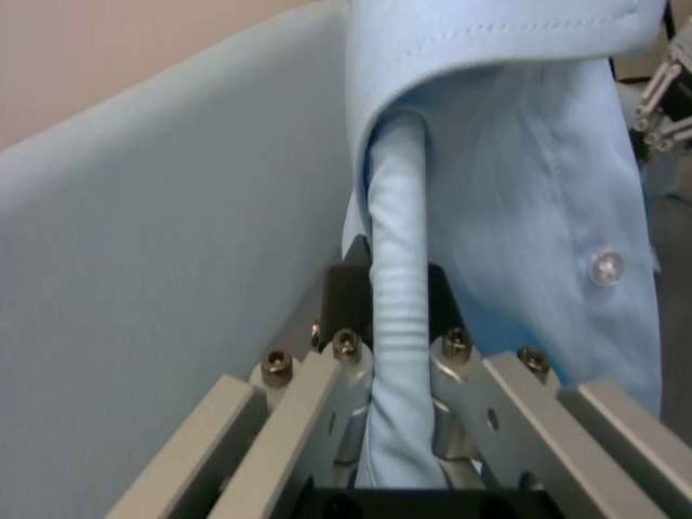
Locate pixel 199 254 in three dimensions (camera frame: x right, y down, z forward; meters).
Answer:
(-0.223, -0.008, 0.542)

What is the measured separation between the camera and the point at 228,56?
60.2cm

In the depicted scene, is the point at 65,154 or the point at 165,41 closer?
the point at 65,154

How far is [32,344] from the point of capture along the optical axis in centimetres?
39.5

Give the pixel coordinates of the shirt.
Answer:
(508, 161)

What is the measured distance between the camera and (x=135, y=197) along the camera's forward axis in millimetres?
470

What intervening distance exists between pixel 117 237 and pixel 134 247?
0.02m

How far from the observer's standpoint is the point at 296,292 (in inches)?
27.94

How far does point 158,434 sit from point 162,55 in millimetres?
467

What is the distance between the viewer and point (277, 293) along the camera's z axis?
0.67 metres

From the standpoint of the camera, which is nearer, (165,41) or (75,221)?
(75,221)

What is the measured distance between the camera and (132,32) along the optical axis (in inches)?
21.86

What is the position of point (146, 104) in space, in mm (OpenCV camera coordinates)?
(-281, -169, 495)

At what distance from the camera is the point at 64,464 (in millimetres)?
421

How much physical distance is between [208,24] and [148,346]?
45.2cm

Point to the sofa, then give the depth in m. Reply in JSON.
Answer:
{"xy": [161, 237], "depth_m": 0.499}

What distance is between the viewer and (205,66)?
1.867ft

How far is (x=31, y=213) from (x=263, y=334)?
0.35m

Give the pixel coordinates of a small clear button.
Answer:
[604,266]
